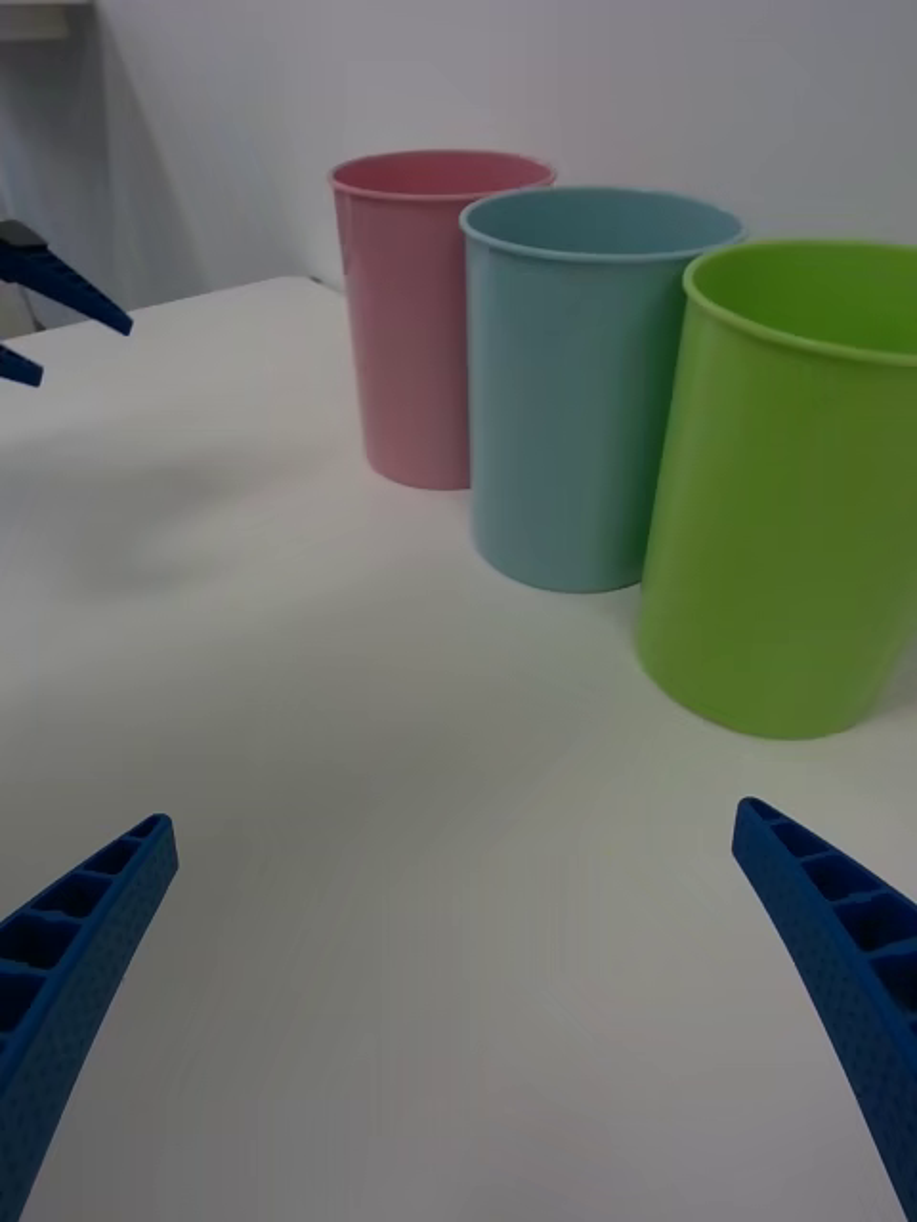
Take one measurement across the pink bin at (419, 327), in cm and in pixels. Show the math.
Actual size ~ 24.9 cm
Edges: (366, 450), (450, 149)
Size in pixels = sqrt((450 - 366)**2 + (450 - 149)**2) = 313 px
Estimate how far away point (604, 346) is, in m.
0.401
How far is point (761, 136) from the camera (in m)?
0.489
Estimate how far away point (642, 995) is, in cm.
31.4
